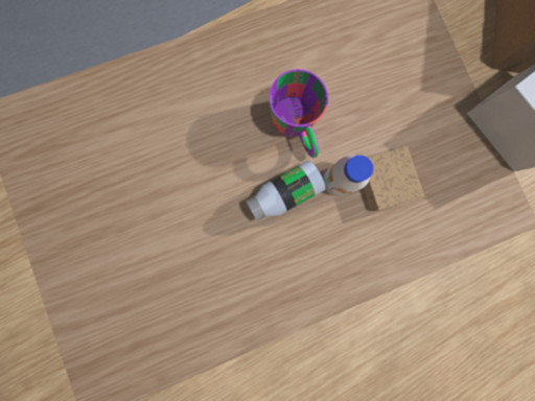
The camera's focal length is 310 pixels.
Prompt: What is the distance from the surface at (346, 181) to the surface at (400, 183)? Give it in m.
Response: 0.099 m

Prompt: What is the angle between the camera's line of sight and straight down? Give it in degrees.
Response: 6 deg

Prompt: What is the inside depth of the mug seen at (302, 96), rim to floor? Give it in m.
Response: 0.062 m

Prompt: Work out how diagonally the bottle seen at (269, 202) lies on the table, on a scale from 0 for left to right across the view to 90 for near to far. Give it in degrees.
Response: 29 deg

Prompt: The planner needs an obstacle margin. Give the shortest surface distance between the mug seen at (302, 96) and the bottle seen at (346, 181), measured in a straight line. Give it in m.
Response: 0.023 m

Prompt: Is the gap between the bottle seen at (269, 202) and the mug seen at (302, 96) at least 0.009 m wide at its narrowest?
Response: No

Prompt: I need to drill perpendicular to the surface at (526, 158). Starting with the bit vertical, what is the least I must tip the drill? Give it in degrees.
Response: 90 deg

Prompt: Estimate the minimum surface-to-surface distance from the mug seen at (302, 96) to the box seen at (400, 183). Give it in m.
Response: 0.061 m

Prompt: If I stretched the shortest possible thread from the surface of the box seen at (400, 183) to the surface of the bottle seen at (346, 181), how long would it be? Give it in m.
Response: 0.009 m

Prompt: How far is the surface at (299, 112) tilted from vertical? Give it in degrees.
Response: 90 deg

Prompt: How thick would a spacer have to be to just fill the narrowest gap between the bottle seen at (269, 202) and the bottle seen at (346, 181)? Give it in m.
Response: 0.008 m

